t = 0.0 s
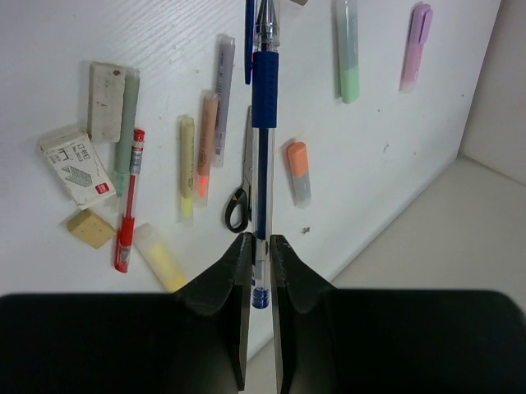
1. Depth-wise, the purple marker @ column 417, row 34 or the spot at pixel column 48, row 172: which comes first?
the spot at pixel column 48, row 172
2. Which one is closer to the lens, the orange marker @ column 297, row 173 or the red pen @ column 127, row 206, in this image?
the red pen
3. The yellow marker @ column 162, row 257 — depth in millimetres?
~335 mm
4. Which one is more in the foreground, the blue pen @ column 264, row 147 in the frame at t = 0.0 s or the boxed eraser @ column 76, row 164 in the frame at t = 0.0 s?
the blue pen
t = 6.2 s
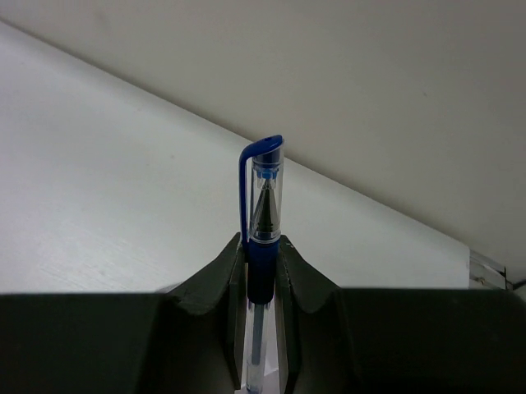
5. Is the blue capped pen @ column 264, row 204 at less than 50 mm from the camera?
no
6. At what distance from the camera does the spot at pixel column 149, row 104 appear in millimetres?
~490 mm
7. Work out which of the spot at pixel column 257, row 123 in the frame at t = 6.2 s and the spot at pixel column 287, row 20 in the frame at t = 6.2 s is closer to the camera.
the spot at pixel column 287, row 20 in the frame at t = 6.2 s
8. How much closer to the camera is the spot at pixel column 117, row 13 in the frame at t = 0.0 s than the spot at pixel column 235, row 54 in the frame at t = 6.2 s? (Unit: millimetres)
193 mm
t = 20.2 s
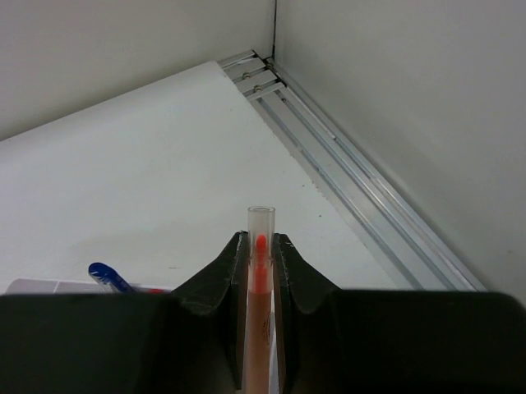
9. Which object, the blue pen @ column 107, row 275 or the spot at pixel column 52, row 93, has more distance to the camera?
the spot at pixel column 52, row 93
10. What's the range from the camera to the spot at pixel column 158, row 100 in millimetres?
~411 mm
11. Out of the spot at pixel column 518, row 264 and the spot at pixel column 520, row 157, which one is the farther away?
the spot at pixel column 518, row 264
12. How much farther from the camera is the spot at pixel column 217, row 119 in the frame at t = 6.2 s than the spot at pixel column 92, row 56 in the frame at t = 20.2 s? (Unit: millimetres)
134 mm
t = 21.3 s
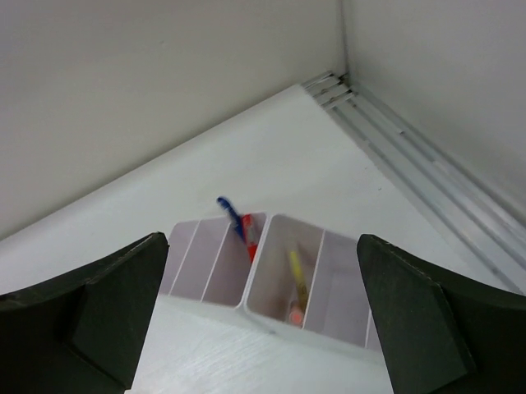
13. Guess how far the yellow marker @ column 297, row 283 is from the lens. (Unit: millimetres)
~344 mm
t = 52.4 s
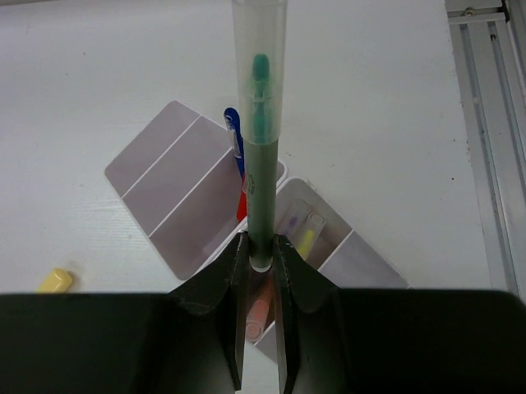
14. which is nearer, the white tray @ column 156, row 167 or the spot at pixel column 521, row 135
the white tray @ column 156, row 167
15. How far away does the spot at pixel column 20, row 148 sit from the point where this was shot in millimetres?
~384 mm
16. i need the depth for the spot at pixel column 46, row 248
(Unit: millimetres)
~346 mm
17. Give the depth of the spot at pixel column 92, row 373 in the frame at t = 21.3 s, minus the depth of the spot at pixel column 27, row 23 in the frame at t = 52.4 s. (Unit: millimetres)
-346 mm
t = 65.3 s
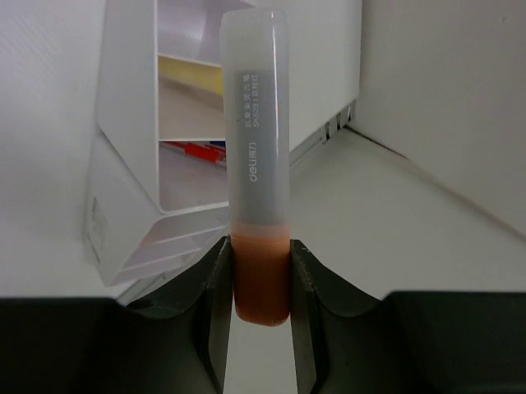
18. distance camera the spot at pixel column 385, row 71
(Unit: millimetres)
~489 mm
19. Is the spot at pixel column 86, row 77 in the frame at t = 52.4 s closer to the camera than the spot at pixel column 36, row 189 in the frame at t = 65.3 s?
no
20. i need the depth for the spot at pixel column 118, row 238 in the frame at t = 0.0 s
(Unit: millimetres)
~296 mm
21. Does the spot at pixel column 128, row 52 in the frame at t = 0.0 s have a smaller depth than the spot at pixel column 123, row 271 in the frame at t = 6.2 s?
yes
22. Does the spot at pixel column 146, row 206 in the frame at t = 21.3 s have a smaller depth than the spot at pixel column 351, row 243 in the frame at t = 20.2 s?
no
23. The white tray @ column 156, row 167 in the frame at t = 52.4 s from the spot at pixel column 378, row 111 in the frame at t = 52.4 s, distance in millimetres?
~230 mm
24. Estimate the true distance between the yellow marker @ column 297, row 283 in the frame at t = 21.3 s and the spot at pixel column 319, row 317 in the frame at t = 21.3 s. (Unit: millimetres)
~63 mm
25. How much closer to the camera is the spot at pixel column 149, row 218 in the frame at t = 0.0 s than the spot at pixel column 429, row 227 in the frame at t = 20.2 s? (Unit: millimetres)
74 mm
